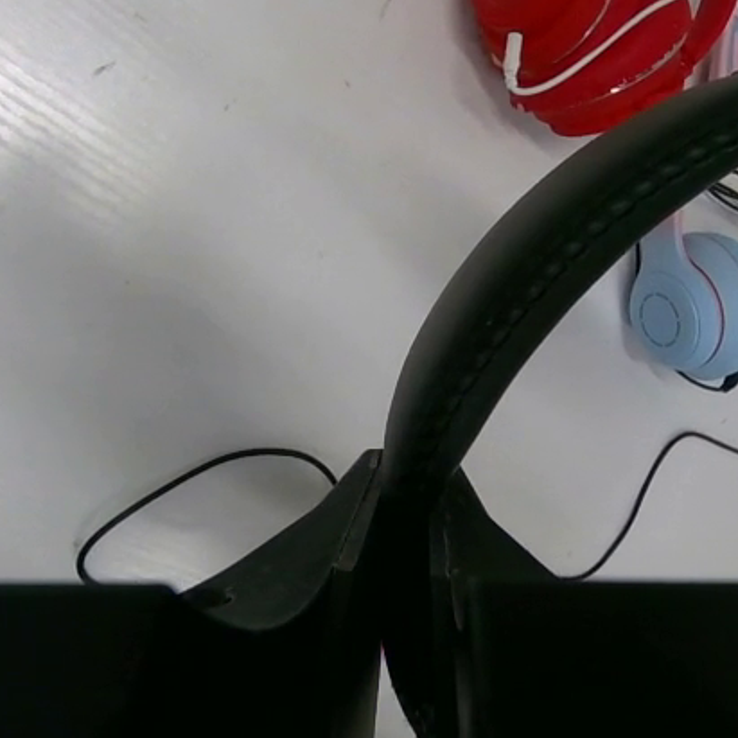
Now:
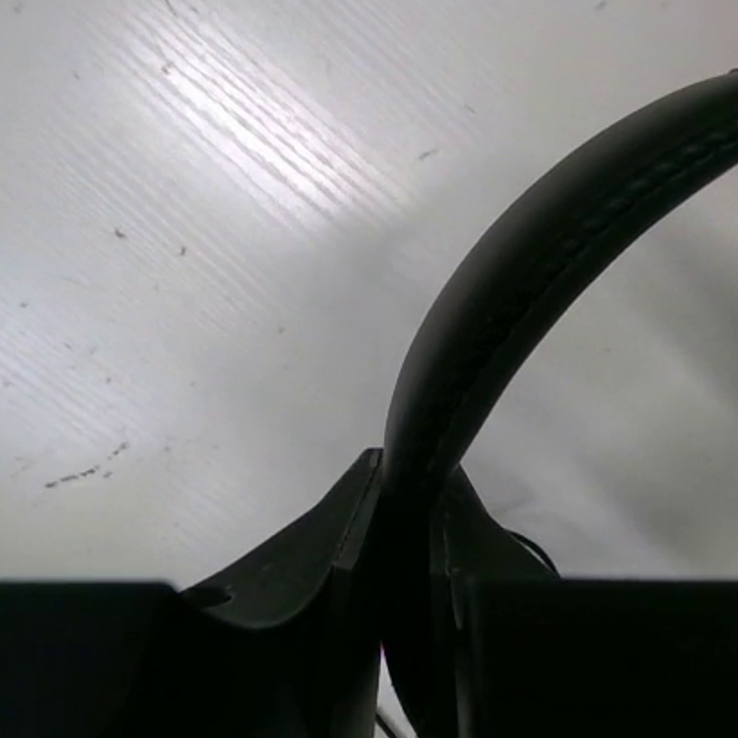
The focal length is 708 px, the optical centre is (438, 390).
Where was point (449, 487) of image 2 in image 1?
on the gripper
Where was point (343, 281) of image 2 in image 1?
[33, 211]
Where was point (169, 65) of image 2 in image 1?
out of view
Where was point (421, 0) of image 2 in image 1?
out of view
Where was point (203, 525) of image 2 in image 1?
out of view
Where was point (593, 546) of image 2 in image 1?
[339, 439]
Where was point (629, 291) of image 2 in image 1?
[333, 196]
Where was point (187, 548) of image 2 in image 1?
out of view
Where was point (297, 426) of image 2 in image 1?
[11, 372]
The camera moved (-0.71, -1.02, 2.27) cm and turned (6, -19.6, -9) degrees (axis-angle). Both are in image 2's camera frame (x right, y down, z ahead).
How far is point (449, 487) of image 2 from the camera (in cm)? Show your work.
Same point in image 1: it moves with the camera, so can't triangulate
Estimated depth ≈ 11.5 cm
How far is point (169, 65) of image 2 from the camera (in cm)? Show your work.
Same point in image 1: out of view, so can't triangulate
Estimated depth ≈ 27.9 cm
